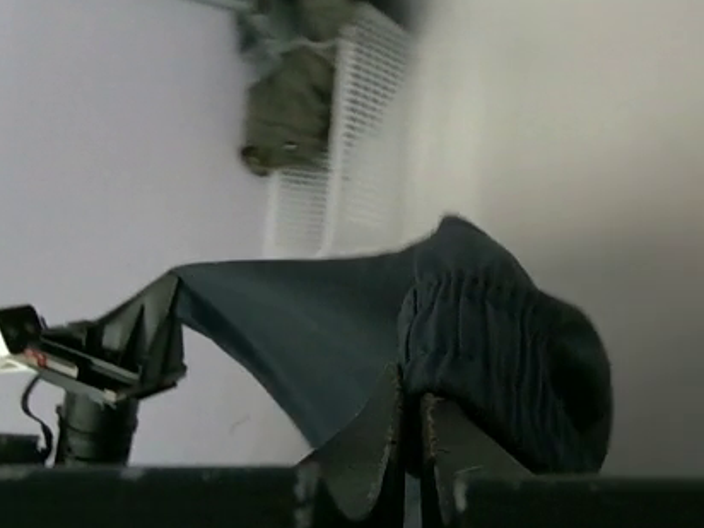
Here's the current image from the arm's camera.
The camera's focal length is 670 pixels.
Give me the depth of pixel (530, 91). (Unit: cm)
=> 61.1 cm
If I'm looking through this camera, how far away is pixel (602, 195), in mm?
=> 506 mm
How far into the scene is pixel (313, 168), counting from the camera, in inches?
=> 39.2 in
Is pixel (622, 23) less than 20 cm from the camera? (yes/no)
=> no
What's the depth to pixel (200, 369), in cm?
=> 93.1 cm
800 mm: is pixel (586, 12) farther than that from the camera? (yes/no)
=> no
